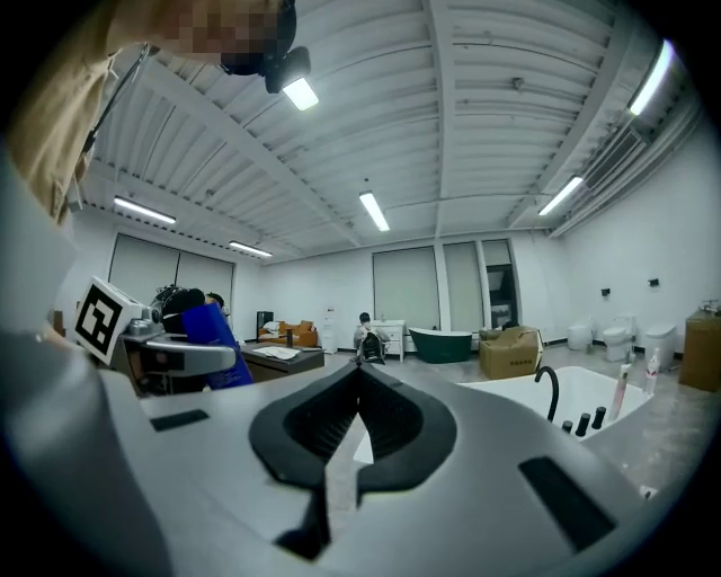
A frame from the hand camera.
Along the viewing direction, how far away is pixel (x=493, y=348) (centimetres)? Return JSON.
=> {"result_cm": 192.2}
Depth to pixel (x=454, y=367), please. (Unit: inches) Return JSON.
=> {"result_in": 100.2}
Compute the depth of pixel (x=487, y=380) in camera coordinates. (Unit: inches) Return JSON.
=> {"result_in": 73.4}
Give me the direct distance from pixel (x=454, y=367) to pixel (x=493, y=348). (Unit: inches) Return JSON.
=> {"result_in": 34.0}
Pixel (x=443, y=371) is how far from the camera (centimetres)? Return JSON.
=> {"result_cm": 247.3}
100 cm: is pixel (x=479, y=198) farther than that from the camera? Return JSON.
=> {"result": true}
